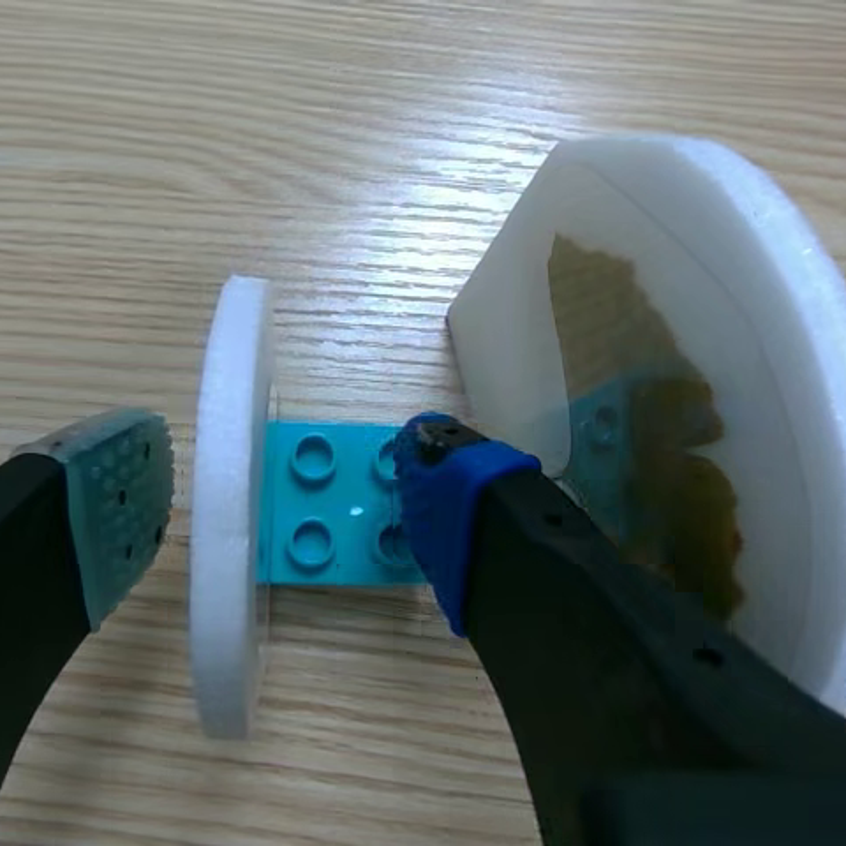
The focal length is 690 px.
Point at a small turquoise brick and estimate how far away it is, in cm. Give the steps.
Position in the image: (330, 529)
Edge pixels: (341, 584), (345, 423)
Apparent size = √((345 - 341)² + (584 - 423)²) = 161 px
True size ≈ 3.4 cm
Depth = focal length · true size / apparent size = 690 · 3.4 / 161 = 14.6 cm
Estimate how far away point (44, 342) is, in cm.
16.4
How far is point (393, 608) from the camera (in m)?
0.15
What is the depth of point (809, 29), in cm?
19.0
